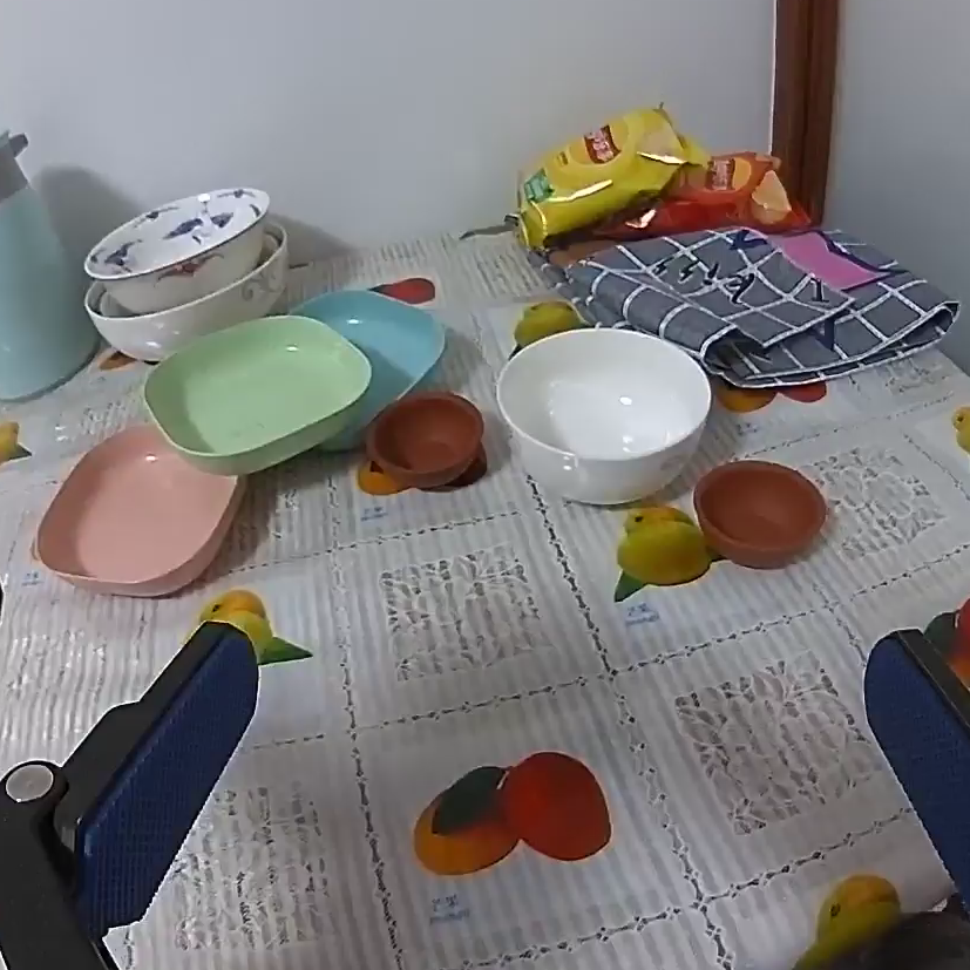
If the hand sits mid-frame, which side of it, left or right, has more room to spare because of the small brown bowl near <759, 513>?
left
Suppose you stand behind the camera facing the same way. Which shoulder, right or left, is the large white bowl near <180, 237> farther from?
right
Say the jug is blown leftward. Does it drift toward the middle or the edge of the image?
the edge
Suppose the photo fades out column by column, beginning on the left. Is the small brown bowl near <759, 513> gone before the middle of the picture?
no
